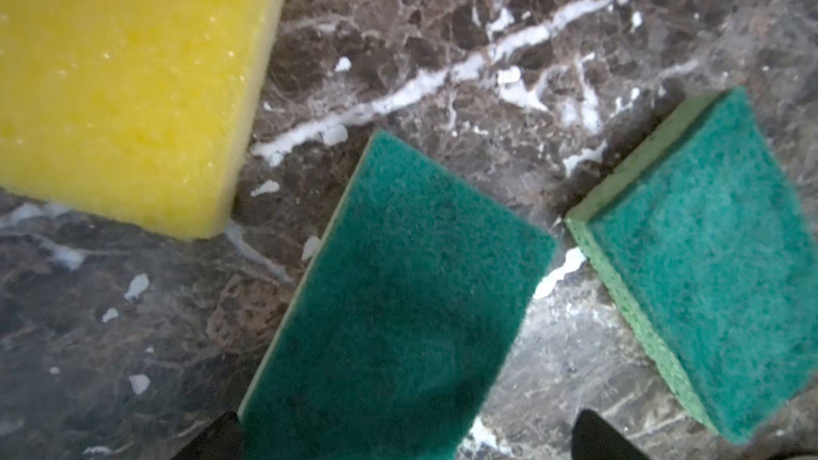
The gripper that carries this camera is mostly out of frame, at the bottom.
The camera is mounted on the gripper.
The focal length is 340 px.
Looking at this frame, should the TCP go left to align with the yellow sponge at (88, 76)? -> yes
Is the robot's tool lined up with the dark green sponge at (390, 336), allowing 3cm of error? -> yes
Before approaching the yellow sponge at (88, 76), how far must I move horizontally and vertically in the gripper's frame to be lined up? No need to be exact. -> Move the gripper 7cm left and 8cm up.
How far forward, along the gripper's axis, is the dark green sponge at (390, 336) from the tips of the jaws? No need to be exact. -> Roughly 2cm ahead of the tips.
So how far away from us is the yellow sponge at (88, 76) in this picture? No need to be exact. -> I'd say 8cm.
